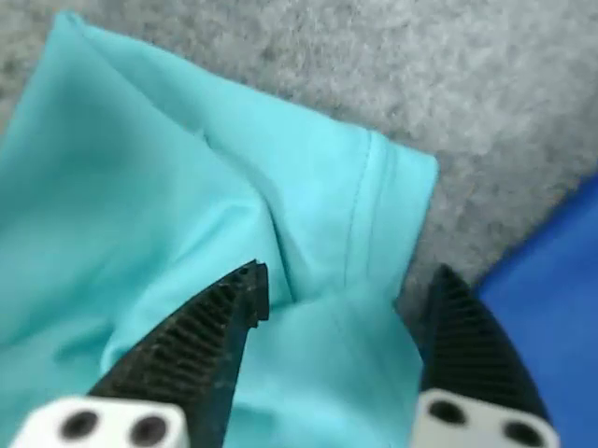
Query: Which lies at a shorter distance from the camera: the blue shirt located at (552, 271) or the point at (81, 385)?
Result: The blue shirt located at (552, 271), by the look of it.
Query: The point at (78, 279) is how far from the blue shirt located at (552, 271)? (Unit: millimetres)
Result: Straight line: 157 mm.
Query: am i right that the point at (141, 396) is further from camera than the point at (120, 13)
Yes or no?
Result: No.
